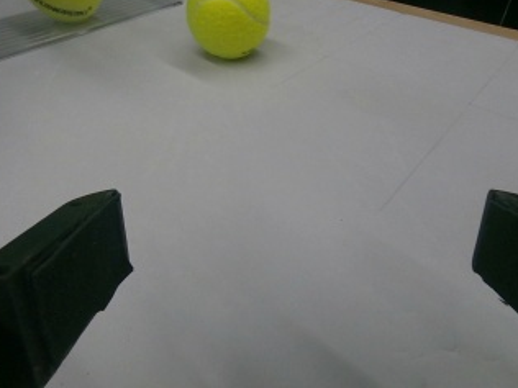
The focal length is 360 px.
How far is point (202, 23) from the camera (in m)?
0.263
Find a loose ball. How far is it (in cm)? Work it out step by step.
Position in the image: (228, 23)
Edge pixels: (189, 27), (268, 27)
Apparent size = 268 - 189 = 79 px
Actual size ≈ 6.0 cm
Distance = focal length * actual size / apparent size = 360 * 6.0 / 79 = 27.3 cm
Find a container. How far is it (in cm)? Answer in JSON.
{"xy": [22, 33], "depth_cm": 33.0}
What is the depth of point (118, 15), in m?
0.370
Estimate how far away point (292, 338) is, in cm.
12.9
